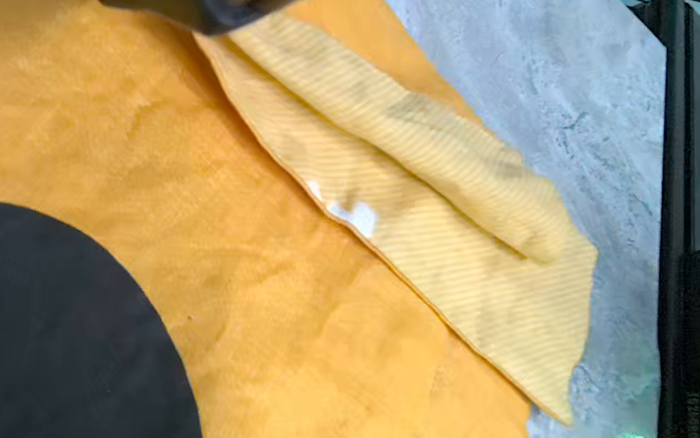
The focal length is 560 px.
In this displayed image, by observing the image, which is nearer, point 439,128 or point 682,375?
point 439,128

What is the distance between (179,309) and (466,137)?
0.131 metres

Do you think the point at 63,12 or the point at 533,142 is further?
the point at 533,142

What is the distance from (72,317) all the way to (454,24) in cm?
23.0

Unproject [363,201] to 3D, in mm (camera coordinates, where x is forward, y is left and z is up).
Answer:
(205, -3, 6)

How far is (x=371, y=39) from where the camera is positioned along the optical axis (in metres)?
0.240

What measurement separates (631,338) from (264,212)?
0.662 ft

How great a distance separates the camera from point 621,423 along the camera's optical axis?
27.3 centimetres

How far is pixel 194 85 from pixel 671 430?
0.840 ft

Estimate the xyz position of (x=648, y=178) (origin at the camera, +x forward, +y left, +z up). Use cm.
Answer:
(36.1, -15.7, 2.1)

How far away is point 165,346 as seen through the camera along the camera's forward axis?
0.466 ft

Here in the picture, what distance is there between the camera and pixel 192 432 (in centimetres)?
13.9

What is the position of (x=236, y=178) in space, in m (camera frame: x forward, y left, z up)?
(0.176, 0.037, 0.012)

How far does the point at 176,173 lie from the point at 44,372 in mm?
67

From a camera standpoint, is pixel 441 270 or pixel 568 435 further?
pixel 568 435

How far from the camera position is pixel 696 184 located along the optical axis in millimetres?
388

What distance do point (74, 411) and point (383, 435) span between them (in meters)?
0.100

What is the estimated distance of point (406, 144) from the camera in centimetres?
21.2

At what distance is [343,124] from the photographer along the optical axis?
0.201m

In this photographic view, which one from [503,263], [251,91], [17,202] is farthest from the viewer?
[503,263]

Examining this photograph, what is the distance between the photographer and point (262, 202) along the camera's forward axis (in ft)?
0.589

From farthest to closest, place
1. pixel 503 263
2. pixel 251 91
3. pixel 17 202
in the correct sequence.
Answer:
1. pixel 503 263
2. pixel 251 91
3. pixel 17 202

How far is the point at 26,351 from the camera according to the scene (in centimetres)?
12.0
